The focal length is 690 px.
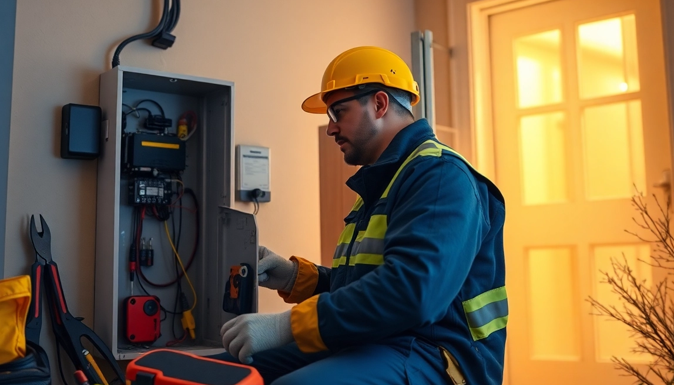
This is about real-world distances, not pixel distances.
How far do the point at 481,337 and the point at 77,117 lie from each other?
5.35 ft

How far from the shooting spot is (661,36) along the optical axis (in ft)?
11.4

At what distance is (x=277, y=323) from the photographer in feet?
5.14

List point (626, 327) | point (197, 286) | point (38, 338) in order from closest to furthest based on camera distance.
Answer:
point (38, 338) → point (197, 286) → point (626, 327)

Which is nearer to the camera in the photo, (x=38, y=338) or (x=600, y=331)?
(x=38, y=338)

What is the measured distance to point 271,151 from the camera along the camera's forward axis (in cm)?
325

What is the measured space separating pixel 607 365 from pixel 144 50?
2.64m

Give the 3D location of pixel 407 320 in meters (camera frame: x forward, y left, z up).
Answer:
(1.49, -0.15, -0.27)

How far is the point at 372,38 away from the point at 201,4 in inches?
44.3

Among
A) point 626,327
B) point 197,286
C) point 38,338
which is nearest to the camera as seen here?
point 38,338

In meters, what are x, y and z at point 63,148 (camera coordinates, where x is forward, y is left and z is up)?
(2.49, 0.99, 0.16)

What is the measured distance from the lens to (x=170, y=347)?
2.65 meters

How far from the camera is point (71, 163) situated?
2539 millimetres

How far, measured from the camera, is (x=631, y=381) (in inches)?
133

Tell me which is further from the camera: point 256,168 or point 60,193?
point 256,168

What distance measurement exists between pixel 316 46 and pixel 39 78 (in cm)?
145

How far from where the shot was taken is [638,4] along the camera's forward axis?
11.7 ft

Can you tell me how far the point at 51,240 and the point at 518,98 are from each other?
2602mm

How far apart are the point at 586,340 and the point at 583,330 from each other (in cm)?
5

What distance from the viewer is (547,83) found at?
3.81 meters

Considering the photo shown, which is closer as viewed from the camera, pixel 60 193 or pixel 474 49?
pixel 60 193

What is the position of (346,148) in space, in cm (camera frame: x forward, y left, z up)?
(203, -3, 13)

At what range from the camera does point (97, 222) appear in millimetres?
2562
